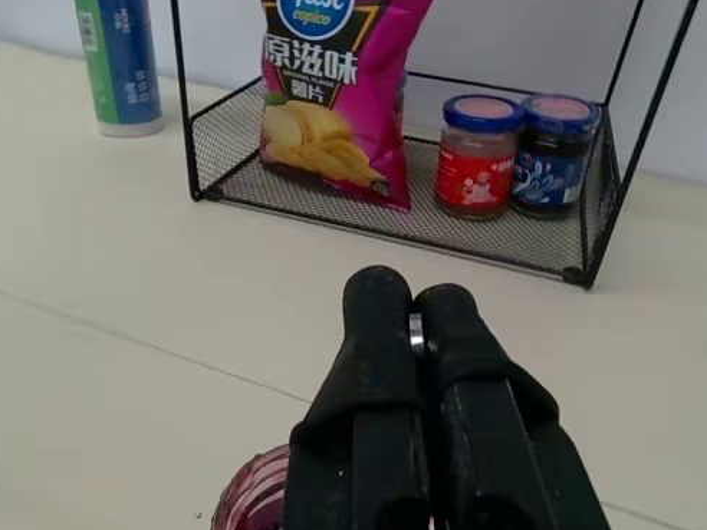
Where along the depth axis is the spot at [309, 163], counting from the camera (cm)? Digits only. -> 43.4
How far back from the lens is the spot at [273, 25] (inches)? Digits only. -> 14.9
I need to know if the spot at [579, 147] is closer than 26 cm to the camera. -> No.
